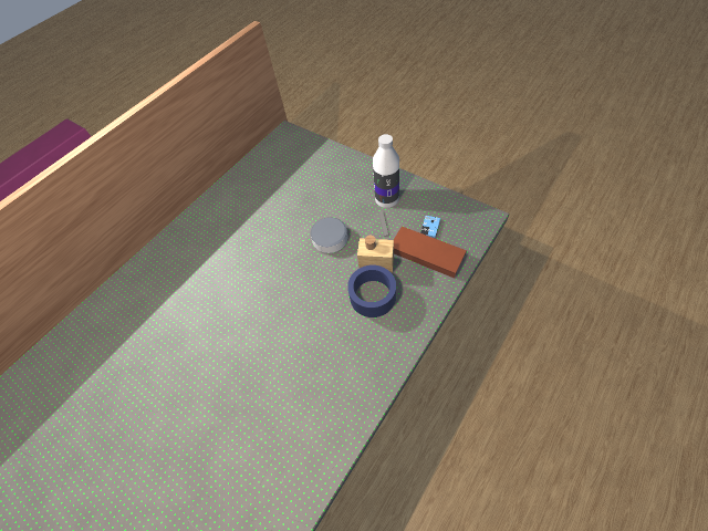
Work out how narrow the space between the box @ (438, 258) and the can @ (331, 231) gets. 4.1 in.
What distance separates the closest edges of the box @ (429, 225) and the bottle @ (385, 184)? 3.2 in.
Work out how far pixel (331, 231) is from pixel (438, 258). 9.9 in.
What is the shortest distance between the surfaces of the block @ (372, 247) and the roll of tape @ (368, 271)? 0.4 in.
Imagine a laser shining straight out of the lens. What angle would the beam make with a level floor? 58 deg.
